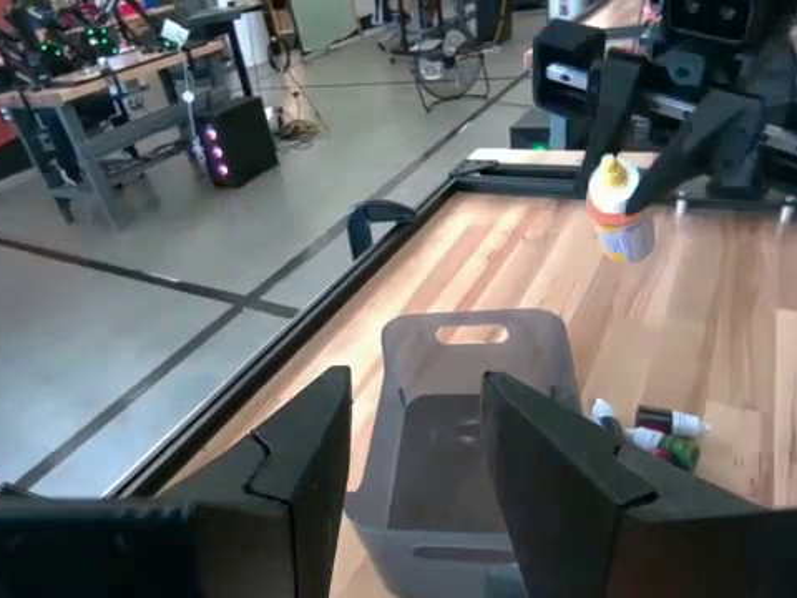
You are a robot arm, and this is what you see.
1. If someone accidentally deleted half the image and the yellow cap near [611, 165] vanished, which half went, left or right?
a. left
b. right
b
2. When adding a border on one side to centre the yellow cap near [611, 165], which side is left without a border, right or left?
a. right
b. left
b
